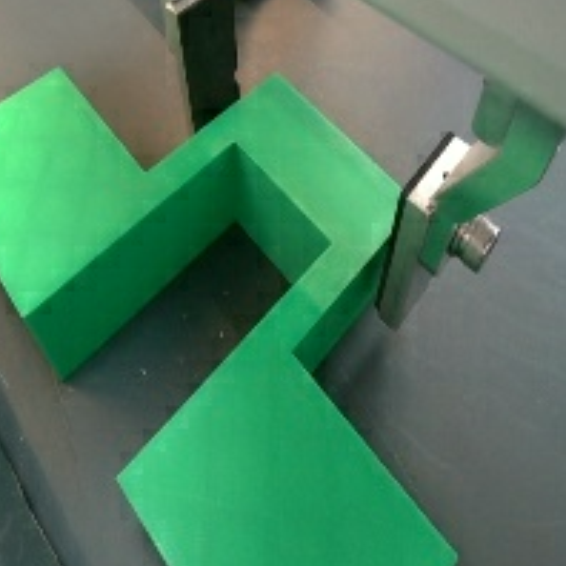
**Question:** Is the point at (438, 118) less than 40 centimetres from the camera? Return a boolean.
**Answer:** true

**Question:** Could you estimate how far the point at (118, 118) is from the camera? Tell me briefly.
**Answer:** Maybe 18.5 centimetres.

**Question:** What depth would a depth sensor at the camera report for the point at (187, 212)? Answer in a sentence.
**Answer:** That's 14.2 centimetres.

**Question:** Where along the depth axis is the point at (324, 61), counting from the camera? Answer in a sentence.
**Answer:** It's 21.0 centimetres away.

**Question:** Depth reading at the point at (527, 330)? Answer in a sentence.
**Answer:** I'd estimate 15.6 centimetres.

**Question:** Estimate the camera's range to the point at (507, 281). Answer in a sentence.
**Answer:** That's 16.4 centimetres.

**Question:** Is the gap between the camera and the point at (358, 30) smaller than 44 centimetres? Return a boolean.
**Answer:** true

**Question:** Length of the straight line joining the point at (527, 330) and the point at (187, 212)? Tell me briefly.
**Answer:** Roughly 12.0 centimetres.

